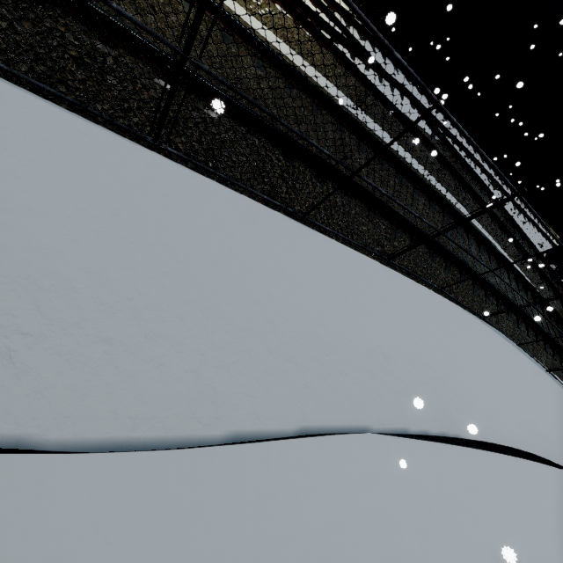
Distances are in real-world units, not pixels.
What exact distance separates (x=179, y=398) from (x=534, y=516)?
244 inches

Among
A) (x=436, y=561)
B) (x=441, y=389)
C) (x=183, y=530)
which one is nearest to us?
(x=183, y=530)

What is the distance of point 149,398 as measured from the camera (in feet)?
7.64

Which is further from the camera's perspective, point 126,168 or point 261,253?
point 261,253

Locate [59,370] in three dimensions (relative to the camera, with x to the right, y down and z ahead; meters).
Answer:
(-1.60, 0.64, 2.03)

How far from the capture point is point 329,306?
3.85m

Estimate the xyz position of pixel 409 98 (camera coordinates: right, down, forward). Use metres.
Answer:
(4.66, -6.67, 10.24)

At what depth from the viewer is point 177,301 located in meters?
2.62

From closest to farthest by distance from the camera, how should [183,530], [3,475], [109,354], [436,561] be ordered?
1. [3,475]
2. [183,530]
3. [109,354]
4. [436,561]

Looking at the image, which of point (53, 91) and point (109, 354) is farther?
point (53, 91)

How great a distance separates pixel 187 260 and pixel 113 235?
674 millimetres

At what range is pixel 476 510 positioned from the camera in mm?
3797

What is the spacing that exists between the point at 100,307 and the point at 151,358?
58 cm

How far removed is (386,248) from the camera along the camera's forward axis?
17.5 ft

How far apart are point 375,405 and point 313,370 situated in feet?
4.02

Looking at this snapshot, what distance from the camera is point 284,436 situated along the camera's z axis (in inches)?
120

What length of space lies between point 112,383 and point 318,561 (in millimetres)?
2238

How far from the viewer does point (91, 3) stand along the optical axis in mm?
2930

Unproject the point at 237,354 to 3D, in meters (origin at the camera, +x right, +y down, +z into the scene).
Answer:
(-0.44, 0.73, 2.80)

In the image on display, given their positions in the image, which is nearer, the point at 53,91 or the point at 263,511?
the point at 263,511

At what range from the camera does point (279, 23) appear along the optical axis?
634 centimetres

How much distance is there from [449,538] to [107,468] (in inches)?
153

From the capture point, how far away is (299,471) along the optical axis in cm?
254
